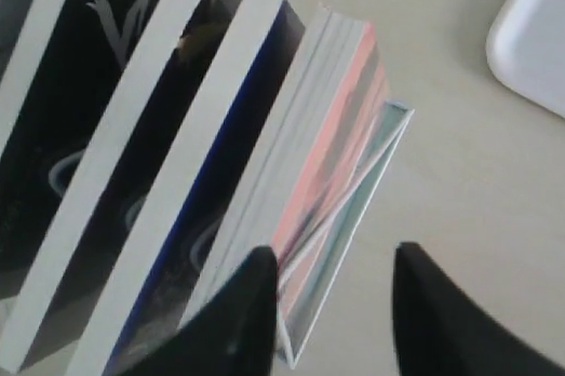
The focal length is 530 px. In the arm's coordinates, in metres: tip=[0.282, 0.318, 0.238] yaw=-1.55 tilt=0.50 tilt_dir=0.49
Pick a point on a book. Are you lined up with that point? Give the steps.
Book: at (169, 64)
Where the gripper would land: (414, 223)
Error right in the image ≈ -0.062 m
Error up in the image ≈ 0.060 m
Image right, in the arm's axes = (cos(yaw), sin(yaw)) = (cos(-1.55), sin(-1.55)) = (0.021, -1.000)
Image up, in the arm's axes = (-sin(yaw), cos(yaw)) = (1.000, 0.021)
Move = error right × image right + error up × image up = -0.062 × (0.021, -1.000) + 0.060 × (1.000, 0.021) = (0.059, 0.063) m
Target = tip + move = (0.282, 0.318) + (0.059, 0.063) = (0.341, 0.381) m
Distance to move = √(0.059² + 0.063²) = 0.086 m
Lined up (within 0.02 m)? 0.086 ≥ 0.02, so no
